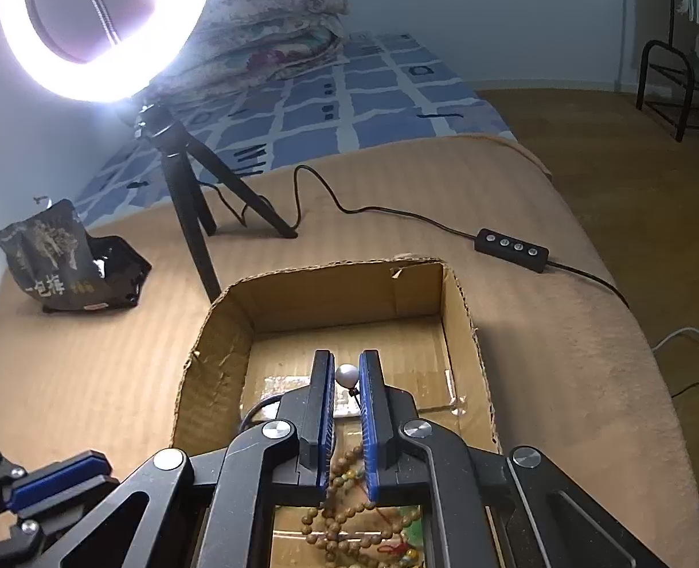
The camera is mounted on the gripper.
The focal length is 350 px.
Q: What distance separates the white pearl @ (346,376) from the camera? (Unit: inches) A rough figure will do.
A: 5
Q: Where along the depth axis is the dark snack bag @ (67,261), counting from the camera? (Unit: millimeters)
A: 315
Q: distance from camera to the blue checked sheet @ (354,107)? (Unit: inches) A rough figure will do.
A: 25
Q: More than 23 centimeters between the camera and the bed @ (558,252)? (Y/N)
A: Y
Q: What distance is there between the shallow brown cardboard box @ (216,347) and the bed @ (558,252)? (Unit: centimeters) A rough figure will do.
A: 31
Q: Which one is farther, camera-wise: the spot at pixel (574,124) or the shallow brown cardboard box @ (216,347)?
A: spot at pixel (574,124)
